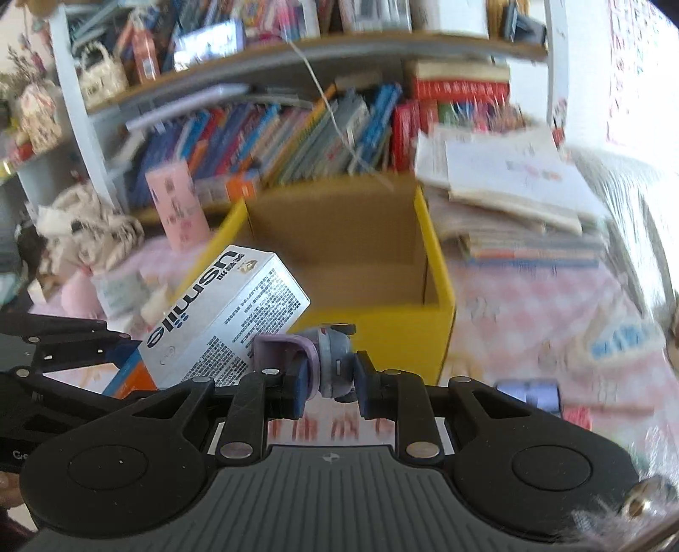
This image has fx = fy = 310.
what depth is the bookshelf at (297, 128) at
Answer: 57.3 centimetres
How far does the pink checked tablecloth at (531, 306) sit from the toy car at (333, 357)?
Answer: 34.5 centimetres
Which of the surface at (283, 91) and the toy car at (333, 357) is the camera farther from?
Answer: The surface at (283, 91)
Taking depth into account, what's the distance between the surface at (432, 357) and the bookshelf at (297, 128)?
Answer: 50.8 centimetres
checking depth order, the surface at (305, 122) or the pink checked tablecloth at (531, 306) nearer the camera?
Answer: The pink checked tablecloth at (531, 306)
Could you figure out which of the surface at (432, 357) and the surface at (465, 334) is farther away?
Answer: The surface at (465, 334)
